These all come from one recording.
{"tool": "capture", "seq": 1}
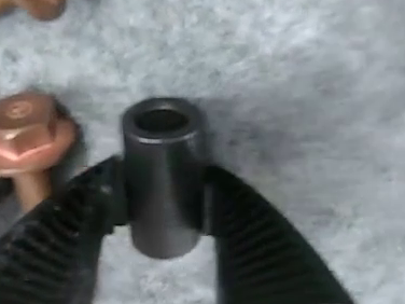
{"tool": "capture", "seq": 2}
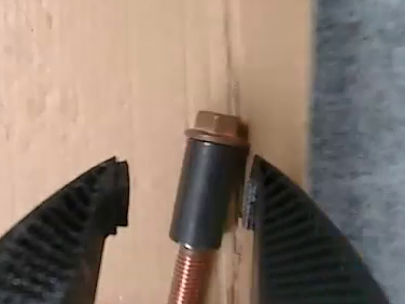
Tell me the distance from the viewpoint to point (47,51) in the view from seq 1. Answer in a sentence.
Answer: Its depth is about 4.2 inches.
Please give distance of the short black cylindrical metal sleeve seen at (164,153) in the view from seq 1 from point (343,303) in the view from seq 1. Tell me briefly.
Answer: Just about 1.7 inches.
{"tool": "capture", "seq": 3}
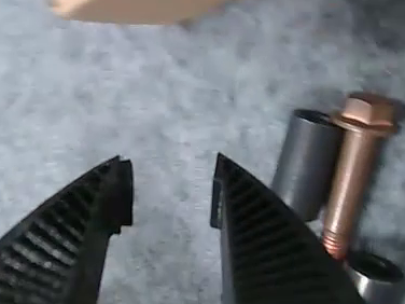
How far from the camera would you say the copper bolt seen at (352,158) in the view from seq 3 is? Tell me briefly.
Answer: About 5.8 inches.
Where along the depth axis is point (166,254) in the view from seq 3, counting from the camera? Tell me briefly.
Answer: 7.9 inches, roughly.
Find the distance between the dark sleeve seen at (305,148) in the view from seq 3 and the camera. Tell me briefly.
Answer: Approximately 5.9 inches.
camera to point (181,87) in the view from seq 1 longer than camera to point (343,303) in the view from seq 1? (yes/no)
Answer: yes
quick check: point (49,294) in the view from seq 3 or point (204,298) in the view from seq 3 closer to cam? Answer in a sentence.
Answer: Point (49,294) in the view from seq 3 is nearer the lens.
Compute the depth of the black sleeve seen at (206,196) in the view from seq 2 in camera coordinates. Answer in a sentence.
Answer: The black sleeve seen at (206,196) in the view from seq 2 sits about 6.5 inches away.
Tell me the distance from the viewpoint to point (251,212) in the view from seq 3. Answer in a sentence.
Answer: Its depth is about 4.4 inches.
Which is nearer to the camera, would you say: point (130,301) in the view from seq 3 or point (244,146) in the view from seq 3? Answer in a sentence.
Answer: I'd say point (244,146) in the view from seq 3.
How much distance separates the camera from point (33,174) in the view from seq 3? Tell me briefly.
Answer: About 8.9 inches from the camera.
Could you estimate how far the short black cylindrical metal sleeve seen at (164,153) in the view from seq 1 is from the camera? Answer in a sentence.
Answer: I'd estimate 4.1 inches.
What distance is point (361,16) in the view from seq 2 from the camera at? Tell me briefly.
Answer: About 6.6 inches from the camera.
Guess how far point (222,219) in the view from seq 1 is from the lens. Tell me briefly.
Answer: Close to 4.4 inches.
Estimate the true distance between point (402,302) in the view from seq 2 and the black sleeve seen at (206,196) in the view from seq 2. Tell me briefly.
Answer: roughly 3.0 inches
